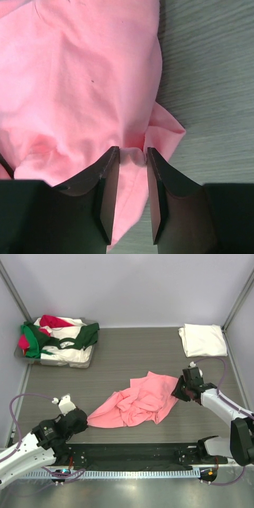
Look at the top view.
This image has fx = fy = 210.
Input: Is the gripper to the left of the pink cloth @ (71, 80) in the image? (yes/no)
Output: No.
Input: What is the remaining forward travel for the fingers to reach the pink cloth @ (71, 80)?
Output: Approx. 0.053 m.
